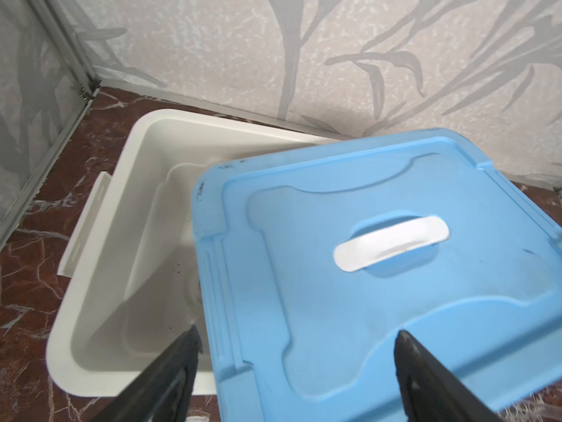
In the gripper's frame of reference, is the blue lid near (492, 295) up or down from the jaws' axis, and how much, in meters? down 0.056 meters
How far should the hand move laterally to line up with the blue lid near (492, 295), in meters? right 0.162 meters
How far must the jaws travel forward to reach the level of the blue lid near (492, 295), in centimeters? 8.0 centimeters
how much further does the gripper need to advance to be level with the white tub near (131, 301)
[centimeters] 11.3 centimeters
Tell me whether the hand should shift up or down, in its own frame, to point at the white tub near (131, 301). down
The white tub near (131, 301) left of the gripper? yes
